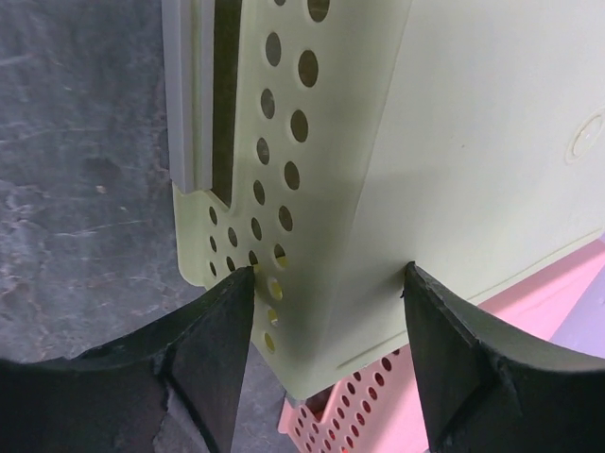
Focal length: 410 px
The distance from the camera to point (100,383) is 2.1 inches.
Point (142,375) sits 2.5 inches from the camera.
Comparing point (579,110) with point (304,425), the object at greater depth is point (304,425).
